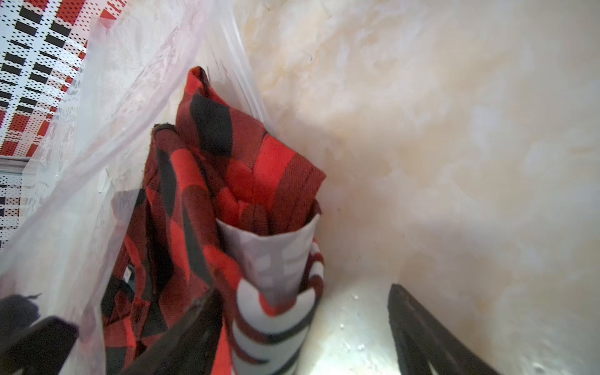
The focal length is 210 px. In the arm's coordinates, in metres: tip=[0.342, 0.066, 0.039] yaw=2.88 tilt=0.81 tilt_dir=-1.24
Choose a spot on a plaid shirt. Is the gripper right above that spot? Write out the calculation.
Plaid shirt: at (222, 171)
Where the gripper would land: (302, 304)
Offset right in the picture ~ -0.053 m
Offset up in the picture ~ 0.063 m
Picture right, in the arm's axes = (cos(yaw), sin(yaw)) = (cos(2.88), sin(2.88)) = (-0.966, 0.259)
Picture up, in the arm's axes = (-sin(yaw), cos(yaw)) = (-0.259, -0.966)
Move = offset right * picture right + offset up * picture up = -0.053 * (-0.966, 0.259) + 0.063 * (-0.259, -0.966) = (0.035, -0.075) m
Goal = tip + move = (0.342, 0.066) + (0.035, -0.075) = (0.377, -0.009) m
Distance to move = sqrt(0.035**2 + (-0.075)**2) = 0.083 m
Lined up (within 0.02 m)? 0.083 >= 0.02, so no
